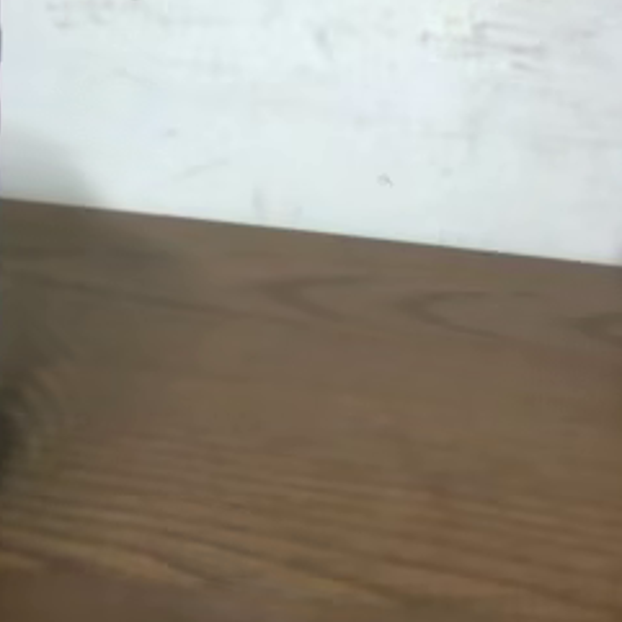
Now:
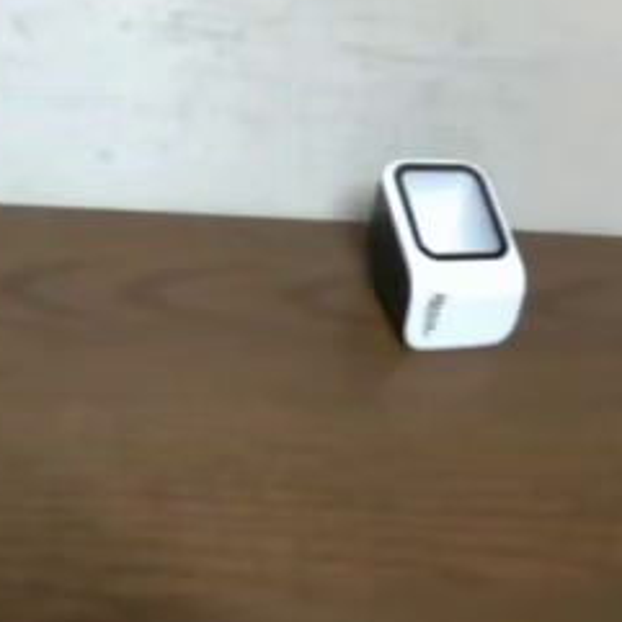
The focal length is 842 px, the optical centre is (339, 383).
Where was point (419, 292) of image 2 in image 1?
out of view
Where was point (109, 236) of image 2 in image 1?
[383, 260]
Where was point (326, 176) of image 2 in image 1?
[618, 215]
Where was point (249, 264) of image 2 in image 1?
[531, 294]
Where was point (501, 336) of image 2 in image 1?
out of view
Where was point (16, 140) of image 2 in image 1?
[302, 160]
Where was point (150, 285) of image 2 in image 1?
[426, 302]
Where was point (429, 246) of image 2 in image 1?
out of view
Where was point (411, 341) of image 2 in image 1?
out of view
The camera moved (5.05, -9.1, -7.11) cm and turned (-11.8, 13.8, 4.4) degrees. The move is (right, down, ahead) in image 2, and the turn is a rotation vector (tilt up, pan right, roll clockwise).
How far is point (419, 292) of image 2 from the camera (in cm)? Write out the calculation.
In image 1: out of view, so can't triangulate
Depth by eye ≈ 54.8 cm
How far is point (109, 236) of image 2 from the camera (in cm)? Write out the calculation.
In image 1: (383, 260)
Lens distortion: small
Without the rotation = (383, 260) rotated by (11.8, -13.8, -4.4) degrees = (157, 75)
Parallax in y = 75 − 236 = -161 px
Pixels from centre = 75 − 383 = -308 px
Depth = (focal length × move down − pixels from centre × move ahead) / parallax = (842 × (-9.1) − (-308) × (-7.11)) / (-161) = (-7662.2 − 2189.88) / (-161) = -9852.08 / (-161) = 61.2 cm
